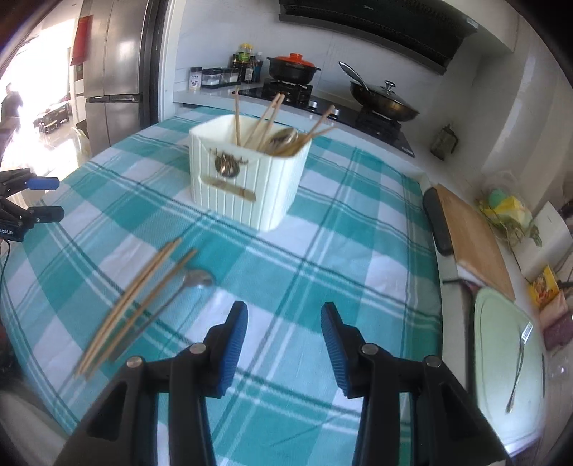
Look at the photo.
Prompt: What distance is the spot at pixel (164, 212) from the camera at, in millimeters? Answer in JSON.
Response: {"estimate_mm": 321}

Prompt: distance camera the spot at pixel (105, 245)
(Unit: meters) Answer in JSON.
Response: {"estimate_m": 0.253}

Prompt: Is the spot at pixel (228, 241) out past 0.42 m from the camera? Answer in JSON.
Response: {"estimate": false}

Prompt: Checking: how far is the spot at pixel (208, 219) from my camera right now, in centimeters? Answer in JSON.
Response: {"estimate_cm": 32.8}

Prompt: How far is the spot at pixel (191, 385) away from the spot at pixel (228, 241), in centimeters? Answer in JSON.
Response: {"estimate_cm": 26.4}

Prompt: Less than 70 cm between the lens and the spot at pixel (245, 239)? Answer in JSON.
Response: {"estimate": true}

